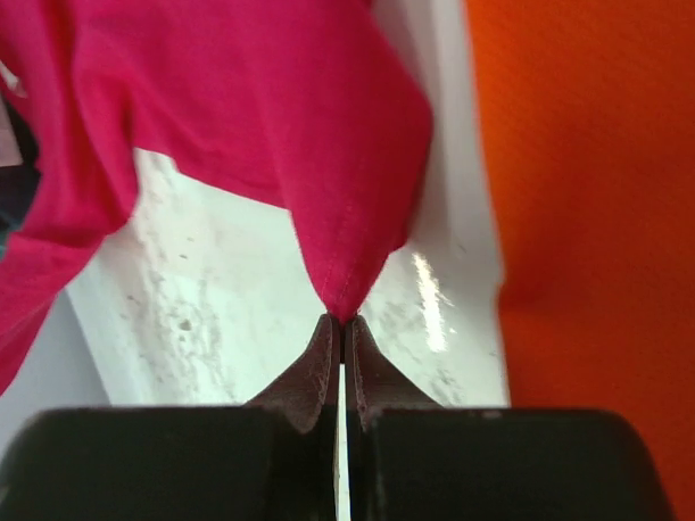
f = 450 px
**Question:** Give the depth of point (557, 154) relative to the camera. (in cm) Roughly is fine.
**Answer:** 11 cm

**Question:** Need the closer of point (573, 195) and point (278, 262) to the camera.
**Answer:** Point (573, 195)

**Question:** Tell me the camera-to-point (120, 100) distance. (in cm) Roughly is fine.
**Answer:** 27 cm

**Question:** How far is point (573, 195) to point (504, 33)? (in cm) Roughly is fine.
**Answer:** 4 cm

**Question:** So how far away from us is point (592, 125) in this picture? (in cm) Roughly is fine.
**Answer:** 10 cm

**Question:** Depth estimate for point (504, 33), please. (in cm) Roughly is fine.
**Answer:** 11 cm

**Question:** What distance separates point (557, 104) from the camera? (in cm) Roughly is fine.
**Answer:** 11 cm

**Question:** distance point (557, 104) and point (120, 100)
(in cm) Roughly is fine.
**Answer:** 26 cm

